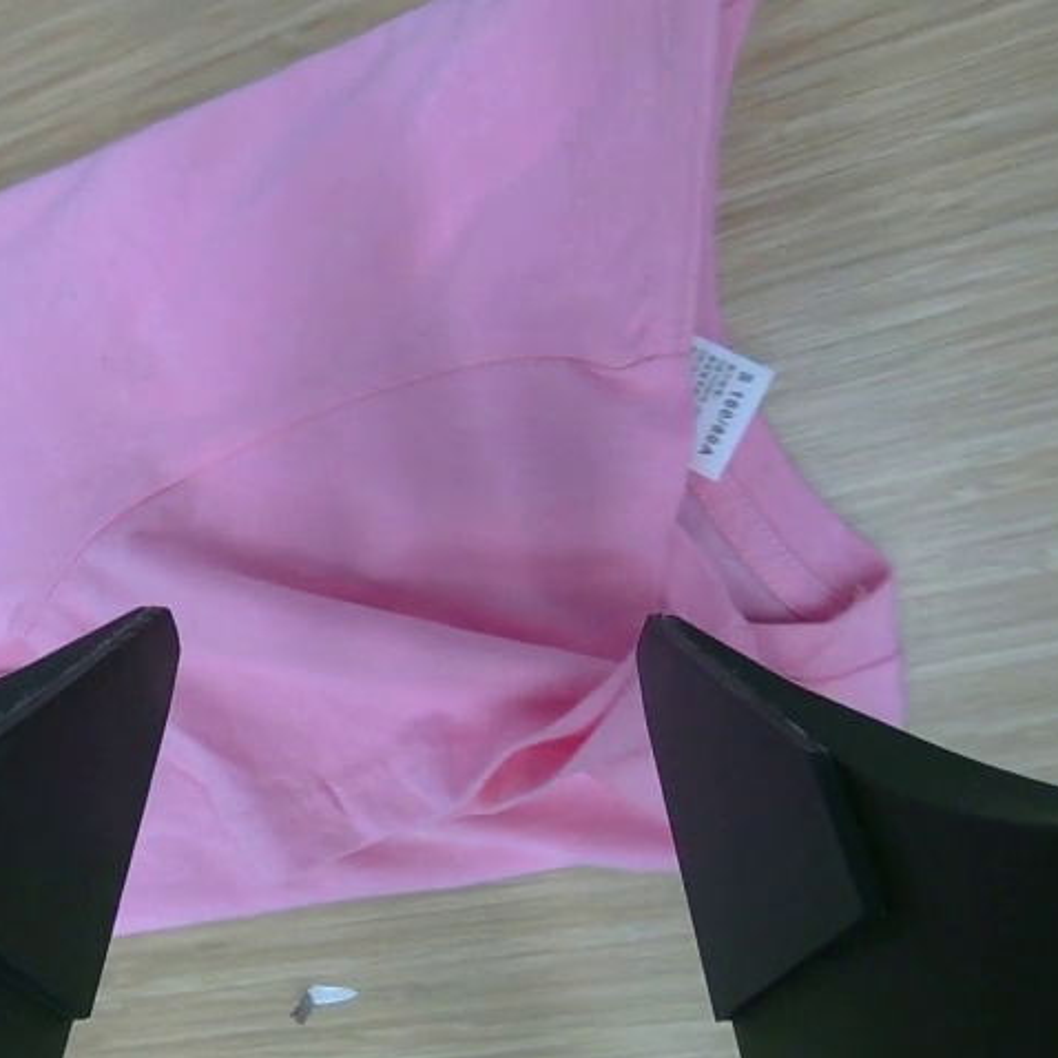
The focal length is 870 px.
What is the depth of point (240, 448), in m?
0.250
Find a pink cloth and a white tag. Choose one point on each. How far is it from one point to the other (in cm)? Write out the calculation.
Pink cloth: pixel (313, 370), depth ≈ 24.1 cm
White tag: pixel (731, 386), depth ≈ 21.7 cm
Gap across the image ≈ 10.8 cm
Depth gap = 24.1 - 21.7 = 2.4 cm
Total distance = √(gap across the image² + depth gap²) = √(10.8² + 2.4²) = 11.1 cm
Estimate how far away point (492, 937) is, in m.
0.261
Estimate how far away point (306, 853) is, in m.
0.267
